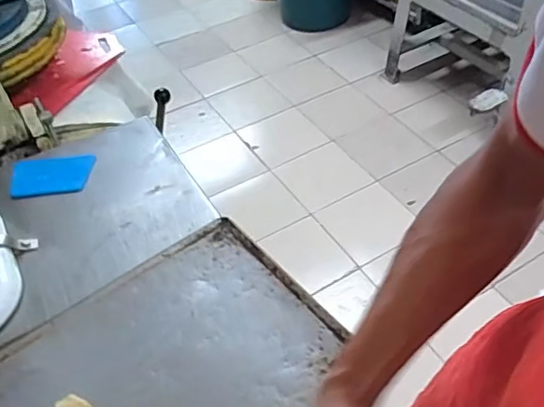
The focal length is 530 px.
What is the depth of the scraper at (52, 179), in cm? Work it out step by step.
Edge pixels: (10, 180), (91, 173)
Physical span ≈ 13.3 cm
Span in pixels = √((91 − 10)² + (180 − 173)²) = 81 px
Distance from the camera = focal length × physical span / span in pixels = 530 × 13.3 / 81 = 87.0 cm
